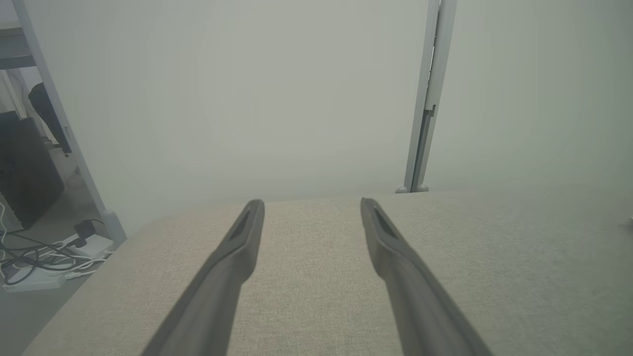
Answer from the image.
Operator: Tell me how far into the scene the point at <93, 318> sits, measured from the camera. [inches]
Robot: 10.5 inches
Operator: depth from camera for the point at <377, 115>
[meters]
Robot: 0.704 meters
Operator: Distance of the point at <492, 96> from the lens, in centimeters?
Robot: 70.3 centimeters
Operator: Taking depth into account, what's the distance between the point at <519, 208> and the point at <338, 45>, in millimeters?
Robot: 543 millimeters
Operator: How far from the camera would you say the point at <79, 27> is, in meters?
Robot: 0.537 meters
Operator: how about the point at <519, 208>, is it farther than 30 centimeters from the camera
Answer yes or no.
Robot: yes
